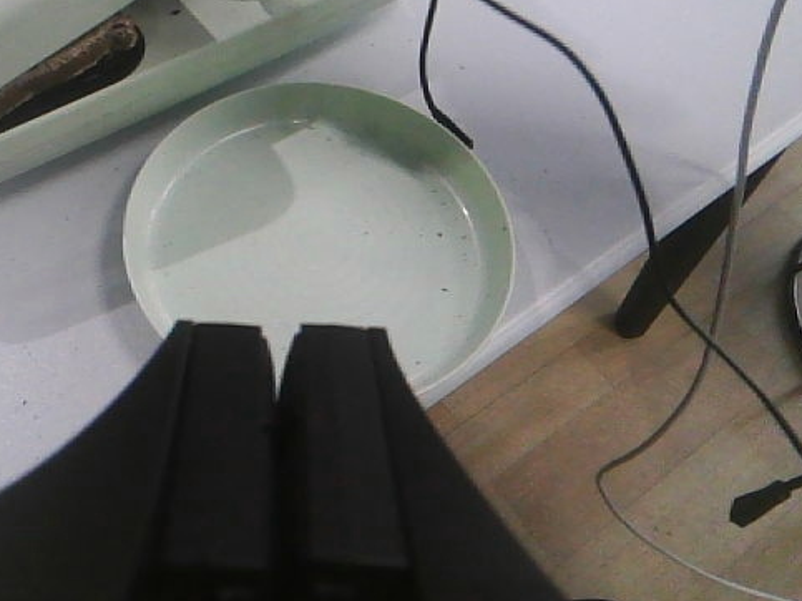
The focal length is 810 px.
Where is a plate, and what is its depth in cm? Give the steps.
Position in the image: (298, 205)
Edges: (134, 188), (513, 266)
Size in the image = sqrt((513 - 134)**2 + (266 - 188)**2) = 387 px
Physical size ~ 18.4 cm
Distance = focal length * physical size / size in the image = 810 * 18.4 / 387 = 38.5 cm
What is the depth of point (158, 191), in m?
0.404
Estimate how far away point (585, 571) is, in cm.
107.0
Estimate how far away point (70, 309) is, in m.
0.376
